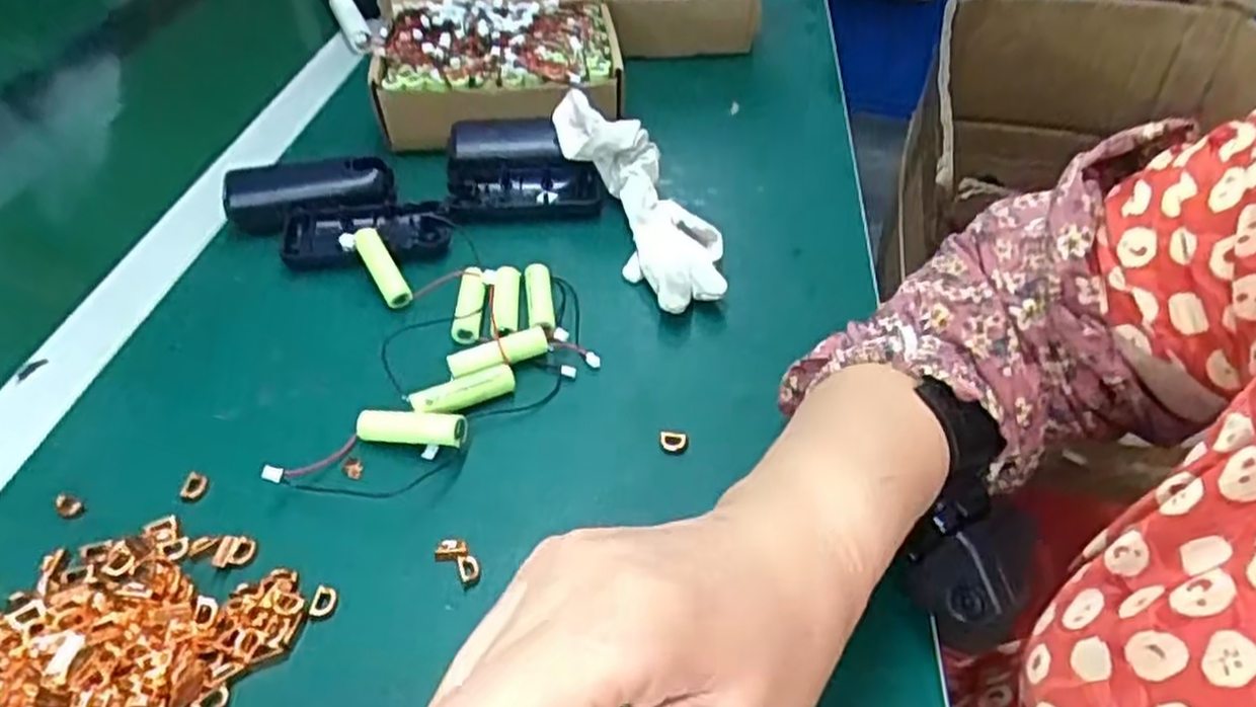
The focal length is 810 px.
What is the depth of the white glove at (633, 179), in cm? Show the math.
Opposite edges: (568, 91), (719, 300)
Physical size ≈ 14.7 cm
Size in pixels = √((719 − 568)² + (300 − 91)²) = 258 px
Depth = focal length × physical size / size in pixels = 810 × 14.7 / 258 = 46.2 cm
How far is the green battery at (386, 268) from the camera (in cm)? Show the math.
Opposite edges: (361, 228), (405, 307)
Physical size ≈ 5.0 cm
Size in pixels = √((405 − 361)² + (307 − 228)²) = 90 px
Depth = focal length × physical size / size in pixels = 810 × 5.0 / 90 = 45.0 cm
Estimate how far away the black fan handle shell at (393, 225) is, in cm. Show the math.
Opposite edges: (283, 241), (451, 232)
Physical size ≈ 10.2 cm
Size in pixels = √((451 − 283)² + (241 − 232)²) = 168 px
Depth = focal length × physical size / size in pixels = 810 × 10.2 / 168 = 49.2 cm
